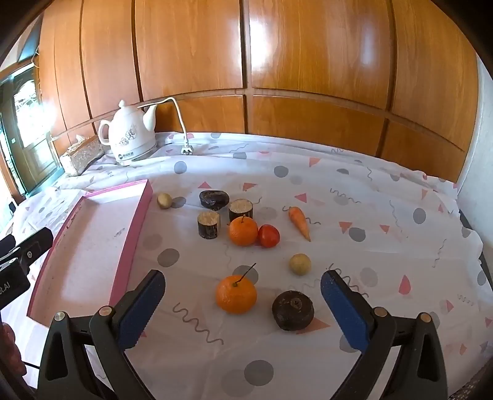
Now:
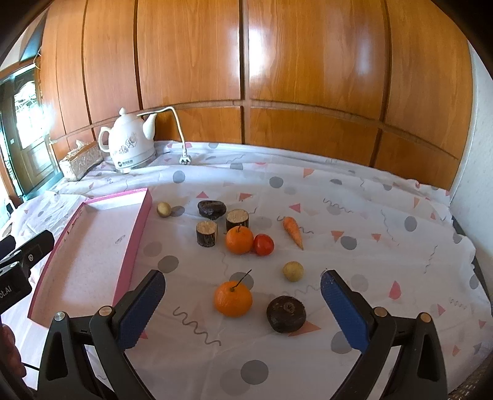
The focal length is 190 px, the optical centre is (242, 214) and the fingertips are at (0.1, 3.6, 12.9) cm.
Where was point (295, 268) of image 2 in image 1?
[302, 260]
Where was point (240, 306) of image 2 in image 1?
[243, 302]
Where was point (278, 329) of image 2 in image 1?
[284, 326]
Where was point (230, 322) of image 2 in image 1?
[233, 319]
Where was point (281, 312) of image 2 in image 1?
[288, 309]
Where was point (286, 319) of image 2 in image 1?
[293, 316]
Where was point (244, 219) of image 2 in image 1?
[248, 209]
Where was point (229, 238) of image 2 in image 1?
[232, 229]
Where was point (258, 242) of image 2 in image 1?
[262, 233]
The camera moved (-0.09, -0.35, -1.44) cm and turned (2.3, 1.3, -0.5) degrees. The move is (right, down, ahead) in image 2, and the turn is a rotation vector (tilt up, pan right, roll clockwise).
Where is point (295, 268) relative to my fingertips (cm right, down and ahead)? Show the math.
Match in image 1: (302, 260)
Lens distortion: small
Without the rotation = (302, 260) rotated by (-2.3, -1.3, 0.5) degrees = (297, 268)
Parallax in x = 297 - 295 = 2 px, too small to triangulate
Estimated depth: about 22.2 cm
Right of the camera: about 6.6 cm
Down from the camera: about 6.6 cm
Offset = (right, down, depth) - fingertips = (6.6, 6.6, 22.2) - (0.1, 3.6, 12.9) = (6.5, 3.0, 9.3) cm
Between the fingers? no
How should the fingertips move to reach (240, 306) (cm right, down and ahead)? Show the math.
Match in image 1: (243, 302)
Lens distortion: small
Without the rotation = (243, 302) rotated by (-2.3, -1.3, 0.5) degrees = (238, 311)
Parallax in y = 311 - 306 = 5 px, too small to triangulate
Estimated depth: about 17.7 cm
Right of the camera: about -0.2 cm
Down from the camera: about 9.3 cm
Offset = (right, down, depth) - fingertips = (-0.2, 9.3, 17.7) - (0.1, 3.6, 12.9) = (-0.3, 5.7, 4.8) cm
Between the fingers? no
